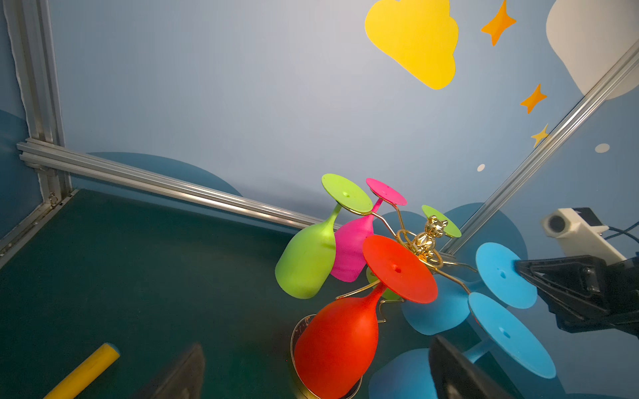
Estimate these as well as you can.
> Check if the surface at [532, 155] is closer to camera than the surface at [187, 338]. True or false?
False
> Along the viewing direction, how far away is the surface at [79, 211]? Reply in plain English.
The surface at [79, 211] sits 0.423 m from the camera.
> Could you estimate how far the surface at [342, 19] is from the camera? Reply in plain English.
In this image, the depth of the surface at [342, 19] is roughly 0.423 m.
